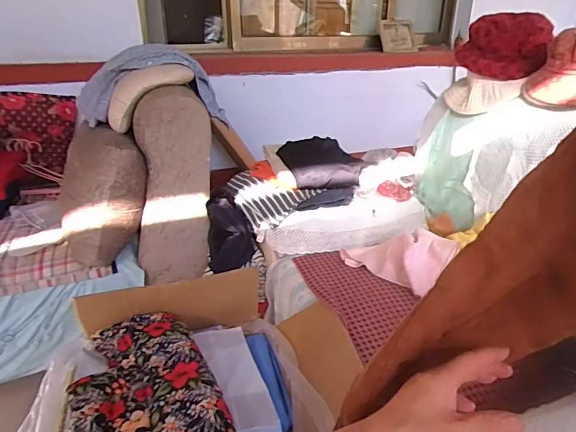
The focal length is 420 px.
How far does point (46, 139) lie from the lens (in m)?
1.625

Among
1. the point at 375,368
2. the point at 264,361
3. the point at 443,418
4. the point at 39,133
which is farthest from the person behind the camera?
the point at 39,133

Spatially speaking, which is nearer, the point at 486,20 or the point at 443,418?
the point at 443,418

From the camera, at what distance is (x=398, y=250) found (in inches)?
42.74

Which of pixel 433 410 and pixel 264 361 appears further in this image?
pixel 264 361

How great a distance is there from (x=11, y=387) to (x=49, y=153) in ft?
2.897

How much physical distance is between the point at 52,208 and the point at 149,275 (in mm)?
545

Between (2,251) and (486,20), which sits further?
(2,251)

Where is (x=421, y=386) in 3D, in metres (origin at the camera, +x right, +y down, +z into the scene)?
(0.117, 0.150, 0.365)

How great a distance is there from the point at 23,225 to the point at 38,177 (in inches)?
13.58

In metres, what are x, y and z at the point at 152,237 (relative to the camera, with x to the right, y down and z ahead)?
(-0.414, 0.065, 1.273)

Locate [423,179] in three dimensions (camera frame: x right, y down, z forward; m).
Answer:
(0.436, -0.117, 1.335)

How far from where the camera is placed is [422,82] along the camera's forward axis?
8.062ft

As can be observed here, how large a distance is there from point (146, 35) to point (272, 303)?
1638mm

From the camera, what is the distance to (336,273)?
108.5 cm

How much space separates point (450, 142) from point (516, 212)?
0.983 m

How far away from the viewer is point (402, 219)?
1.304 meters

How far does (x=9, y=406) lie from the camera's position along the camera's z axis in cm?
127.1

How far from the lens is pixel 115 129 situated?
1.230 m

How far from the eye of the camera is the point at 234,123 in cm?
221.4

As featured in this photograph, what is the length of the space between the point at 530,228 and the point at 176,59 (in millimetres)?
1204

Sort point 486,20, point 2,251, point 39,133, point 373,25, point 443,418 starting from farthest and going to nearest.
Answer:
point 373,25, point 39,133, point 2,251, point 486,20, point 443,418

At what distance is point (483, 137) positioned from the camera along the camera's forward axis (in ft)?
3.647
